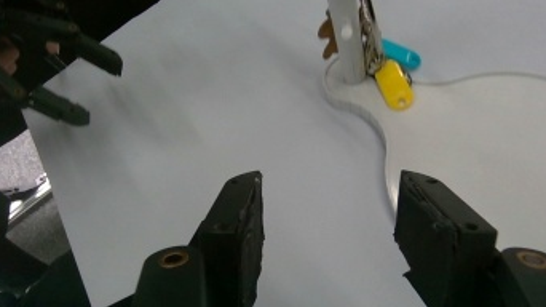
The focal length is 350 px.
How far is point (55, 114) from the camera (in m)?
0.275
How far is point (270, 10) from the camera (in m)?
0.392
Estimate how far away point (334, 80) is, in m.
0.318
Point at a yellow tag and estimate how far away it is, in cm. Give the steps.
Location: (391, 79)
Edge pixels: (384, 64), (406, 108)
Span in the image = √((406 - 384)² + (108 - 64)²) = 49 px
Actual span ≈ 4.2 cm
Depth = focal length · actual span / span in the image = 350 · 4.2 / 49 = 30.0 cm
